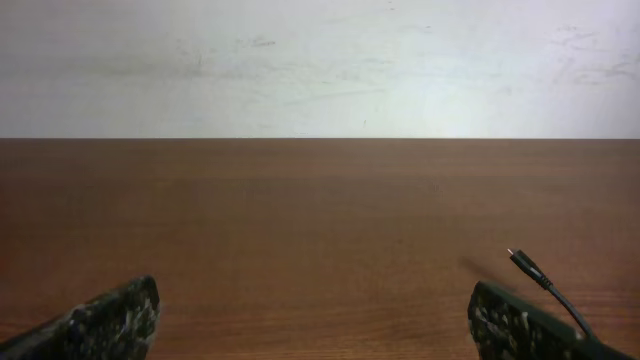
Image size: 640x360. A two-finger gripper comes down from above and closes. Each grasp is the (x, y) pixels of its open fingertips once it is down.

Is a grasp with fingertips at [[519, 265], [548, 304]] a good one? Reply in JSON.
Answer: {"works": false, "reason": "finger_hits_object"}

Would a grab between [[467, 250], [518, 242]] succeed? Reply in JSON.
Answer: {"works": false, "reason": "misses"}

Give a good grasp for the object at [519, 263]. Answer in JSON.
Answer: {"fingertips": [[506, 279], [560, 288]]}

